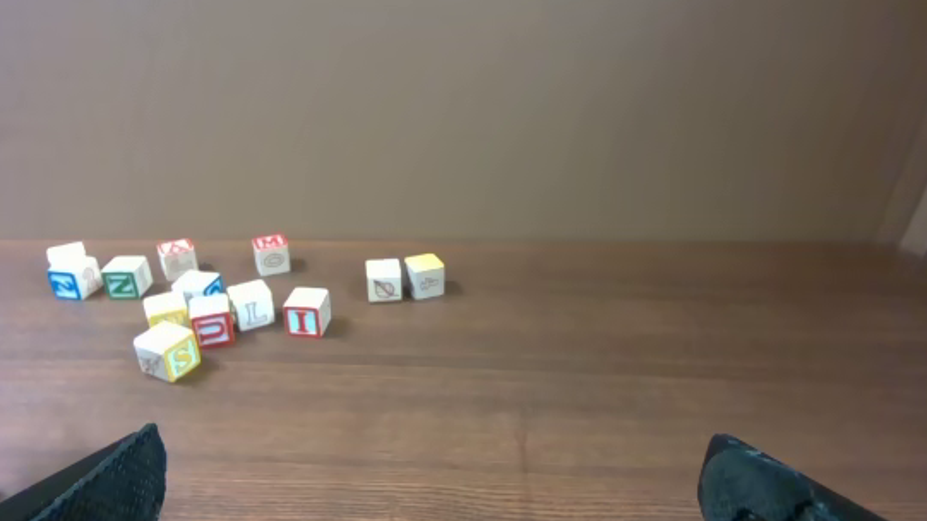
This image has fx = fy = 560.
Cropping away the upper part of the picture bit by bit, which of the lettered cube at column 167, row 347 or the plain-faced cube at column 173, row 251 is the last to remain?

The lettered cube.

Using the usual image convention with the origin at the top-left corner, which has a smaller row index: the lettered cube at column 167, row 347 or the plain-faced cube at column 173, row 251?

The plain-faced cube.

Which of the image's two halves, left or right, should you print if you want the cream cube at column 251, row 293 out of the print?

Right.

